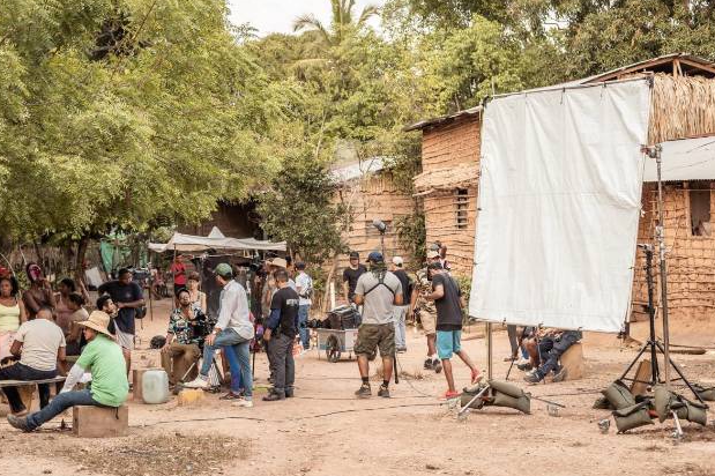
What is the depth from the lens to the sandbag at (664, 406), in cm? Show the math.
Opposite edges: (663, 385), (662, 422)
Real span across the view ≈ 35.5 cm
Span in the image = sqrt((663 - 662)^2 + (422 - 385)^2) = 37 px
Focal length ≈ 1000 px
Depth = focal length * real span / span in the image = 1000 * 35.5 / 37 = 959.5 cm
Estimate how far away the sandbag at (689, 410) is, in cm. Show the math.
Opposite edges: (670, 406), (707, 417)
Real span across the view ≈ 37.1 cm
Span in the image = sqrt((707 - 670)^2 + (417 - 406)^2) = 39 px
Depth = focal length * real span / span in the image = 1000 * 37.1 / 39 = 951.3 cm
